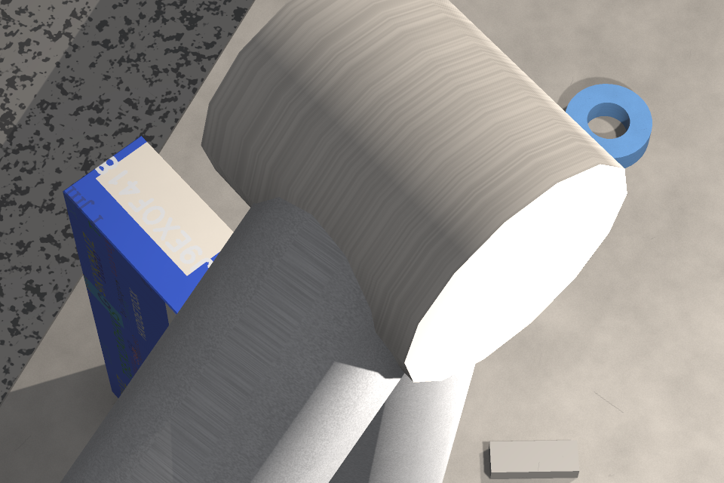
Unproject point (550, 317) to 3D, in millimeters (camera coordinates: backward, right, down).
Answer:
(-1456, 135, 54)

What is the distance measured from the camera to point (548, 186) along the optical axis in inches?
26.73

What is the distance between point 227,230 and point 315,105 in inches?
18.53

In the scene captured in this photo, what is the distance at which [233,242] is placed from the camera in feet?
2.398

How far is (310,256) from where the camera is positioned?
2.313ft

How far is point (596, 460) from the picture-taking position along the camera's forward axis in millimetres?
1403

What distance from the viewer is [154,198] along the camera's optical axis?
1.177 metres

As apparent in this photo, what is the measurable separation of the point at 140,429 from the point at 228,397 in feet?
0.116

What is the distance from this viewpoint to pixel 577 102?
59.89 inches

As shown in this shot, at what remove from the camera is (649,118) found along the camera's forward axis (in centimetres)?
151.5

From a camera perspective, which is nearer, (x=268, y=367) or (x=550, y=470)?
(x=268, y=367)

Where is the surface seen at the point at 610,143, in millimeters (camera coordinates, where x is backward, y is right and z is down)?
(-1504, 184, -72)

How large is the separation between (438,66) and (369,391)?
117 millimetres

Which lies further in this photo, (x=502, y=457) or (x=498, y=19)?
(x=498, y=19)

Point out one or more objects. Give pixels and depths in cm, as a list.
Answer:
- block (533, 459): 139.0 cm

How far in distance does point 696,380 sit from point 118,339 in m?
0.414

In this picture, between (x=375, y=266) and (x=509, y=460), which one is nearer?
(x=375, y=266)

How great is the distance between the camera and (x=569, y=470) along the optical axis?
1386mm
